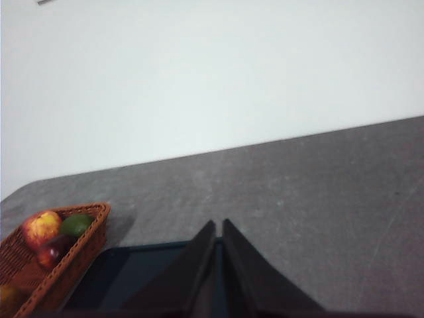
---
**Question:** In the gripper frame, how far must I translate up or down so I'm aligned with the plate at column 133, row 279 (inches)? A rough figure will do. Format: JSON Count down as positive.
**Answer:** {"down_in": 11}

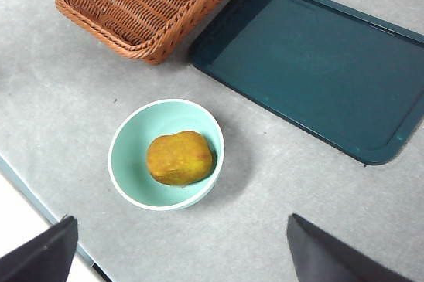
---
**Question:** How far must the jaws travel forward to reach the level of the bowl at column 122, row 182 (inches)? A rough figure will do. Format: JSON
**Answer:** {"estimate_in": 9}

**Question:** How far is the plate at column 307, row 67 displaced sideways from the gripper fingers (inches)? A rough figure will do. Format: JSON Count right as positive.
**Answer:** {"right_in": 6}

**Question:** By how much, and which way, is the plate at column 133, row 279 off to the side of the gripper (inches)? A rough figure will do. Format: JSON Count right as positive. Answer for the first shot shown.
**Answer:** {"right_in": -5}

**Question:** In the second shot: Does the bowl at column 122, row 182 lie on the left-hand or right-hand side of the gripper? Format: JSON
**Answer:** {"estimate": "left"}

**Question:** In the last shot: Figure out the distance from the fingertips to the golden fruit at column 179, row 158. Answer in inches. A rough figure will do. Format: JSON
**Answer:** {"estimate_in": 9}

